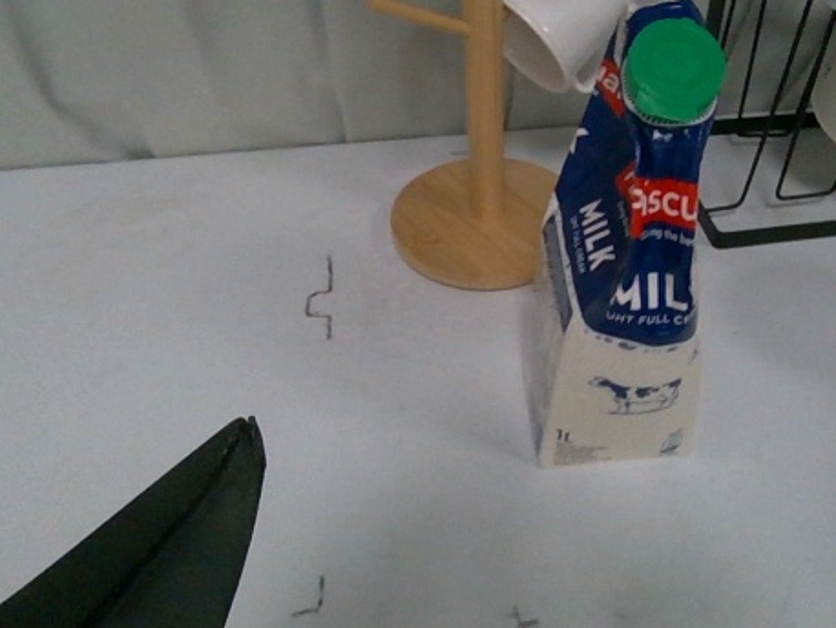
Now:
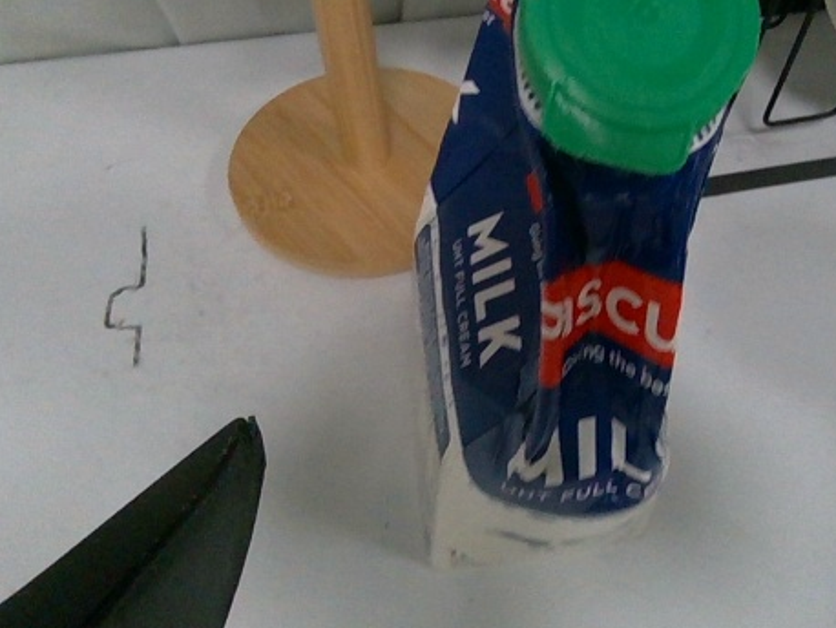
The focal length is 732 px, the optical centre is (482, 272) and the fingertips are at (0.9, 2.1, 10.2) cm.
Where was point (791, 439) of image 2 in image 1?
[797, 402]
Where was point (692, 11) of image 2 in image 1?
[697, 62]
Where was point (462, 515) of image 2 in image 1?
[577, 366]
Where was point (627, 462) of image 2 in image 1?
[674, 300]
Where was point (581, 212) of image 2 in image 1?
[650, 150]
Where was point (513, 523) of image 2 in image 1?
[608, 362]
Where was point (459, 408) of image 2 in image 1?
[578, 294]
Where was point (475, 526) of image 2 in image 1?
[583, 375]
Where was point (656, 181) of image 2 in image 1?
[683, 131]
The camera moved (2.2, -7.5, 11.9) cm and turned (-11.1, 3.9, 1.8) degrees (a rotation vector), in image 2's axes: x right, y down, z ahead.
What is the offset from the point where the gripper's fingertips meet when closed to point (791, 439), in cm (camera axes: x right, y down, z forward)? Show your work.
In image 1: (797, 402)
Lens distortion: small
Without the rotation = (797, 402) rotated by (11.1, -3.9, -1.8) degrees = (737, 249)
Disparity in y = 249 − 439 = -190 px
Pixels from centre = 249 − 272 = -23 px
Depth = (focal length × move down − pixels from centre × move ahead) / disparity = (732 × (-7.5) − (-23) × 11.9) / (-190) = (-5490 − (-273.7)) / (-190) = -5216.3 / (-190) = 27.5 cm
Right of the camera = (x − centre x) × depth / focal length = (791 − 482) × 27.5 / 732 = 11.6 cm
Down from the camera = (y − centre y) × depth / focal length = (439 − 272) × 27.5 / 732 = 6.3 cm
Offset = (right, down, depth) − fingertips = (11.6, 6.3, 27.5) − (0.9, 2.1, 10.2) = (10.7, 4.2, 17.3) cm
Would closing now pinch that exact spot? no
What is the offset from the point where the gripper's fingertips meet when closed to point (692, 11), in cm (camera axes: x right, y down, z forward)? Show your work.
In image 1: (697, 62)
Lens distortion: small
Without the rotation = (697, 62) rotated by (11.1, -3.9, -1.8) degrees = (649, -104)
Disparity in y = -104 − 11 = -115 px
Pixels from centre = -104 − 272 = -376 px
Depth = (focal length × move down − pixels from centre × move ahead) / disparity = (732 × (-7.5) − (-376) × 11.9) / (-115) = (-5490 − (-4474.4)) / (-115) = -1015.6 / (-115) = 8.8 cm
Right of the camera = (x − centre x) × depth / focal length = (692 − 482) × 8.8 / 732 = 2.5 cm
Down from the camera = (y − centre y) × depth / focal length = (11 − 272) × 8.8 / 732 = -3.1 cm
Offset = (right, down, depth) − fingertips = (2.5, -3.1, 8.8) − (0.9, 2.1, 10.2) = (1.6, -5.2, -1.4) cm
Would closing now pinch that exact spot? no
